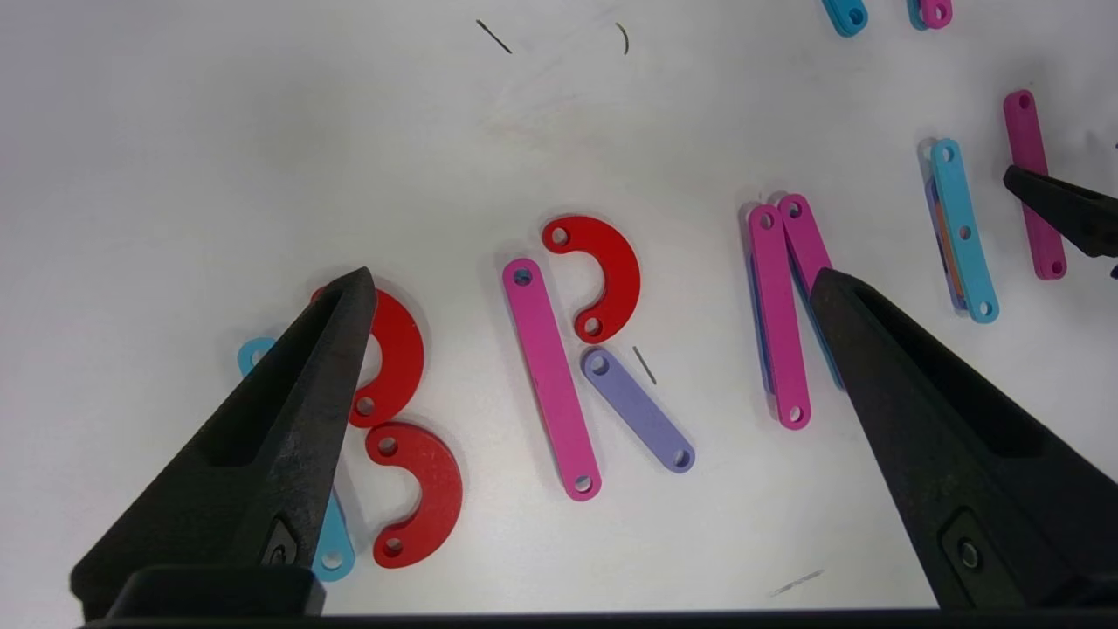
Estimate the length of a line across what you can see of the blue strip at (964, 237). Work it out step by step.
True span ≈ 12.0 cm
Endpoints: (941, 139), (985, 322)
Span in the image = √((985 − 941)² + (322 − 139)²) = 188 px
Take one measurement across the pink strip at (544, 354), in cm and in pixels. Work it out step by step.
True span ≈ 13.2 cm
Endpoints: (516, 259), (587, 499)
Span in the image = √((587 − 516)² + (499 − 259)²) = 250 px
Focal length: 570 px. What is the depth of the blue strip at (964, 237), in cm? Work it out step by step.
Depth = focal length × true span / span in the image = 570 × 12.0 / 188 = 36.4 cm
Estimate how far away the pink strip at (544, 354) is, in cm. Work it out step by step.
Depth = focal length × true span / span in the image = 570 × 13.2 / 250 = 30.1 cm
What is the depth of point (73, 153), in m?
0.25
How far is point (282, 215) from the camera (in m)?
0.27
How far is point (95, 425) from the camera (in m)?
0.25
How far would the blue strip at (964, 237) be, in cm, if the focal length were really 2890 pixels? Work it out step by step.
Depth = focal length × true span / span in the image = 2890 × 12.0 / 188 = 184.5 cm
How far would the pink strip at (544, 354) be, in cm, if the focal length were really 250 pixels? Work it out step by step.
Depth = focal length × true span / span in the image = 250 × 13.2 / 250 = 13.2 cm
